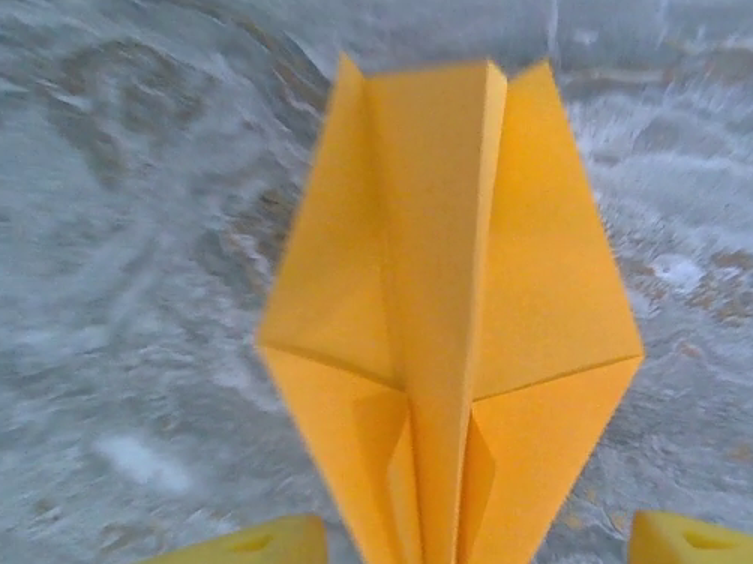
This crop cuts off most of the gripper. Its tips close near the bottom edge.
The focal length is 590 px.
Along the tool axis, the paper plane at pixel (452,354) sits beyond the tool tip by 2.6 in.
